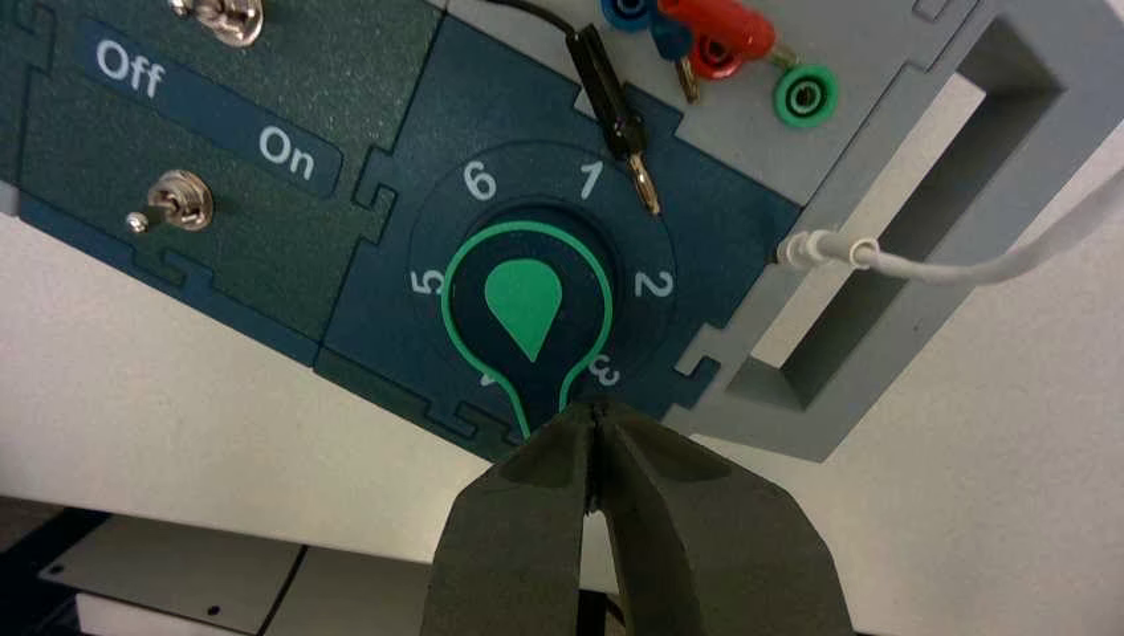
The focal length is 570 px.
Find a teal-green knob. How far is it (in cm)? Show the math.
Pixel: (530, 310)
Opposite edges: (474, 235), (581, 370)
Span in the image = √((581 - 474)² + (370 - 235)²) = 172 px
True span ≈ 4.2 cm
Distance from the camera = focal length · true span / span in the image = 570 · 4.2 / 172 = 13.9 cm
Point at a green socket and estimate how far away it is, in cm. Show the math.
Pixel: (807, 94)
Opposite edges: (773, 96), (837, 96)
Span in the image = 837 - 773 = 64 px
True span ≈ 1.4 cm
Distance from the camera = focal length · true span / span in the image = 570 · 1.4 / 64 = 12.5 cm
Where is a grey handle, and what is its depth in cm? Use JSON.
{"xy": [969, 199], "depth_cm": 13.4}
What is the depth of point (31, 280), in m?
0.28
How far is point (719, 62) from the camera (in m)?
0.13
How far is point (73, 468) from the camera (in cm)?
32.3
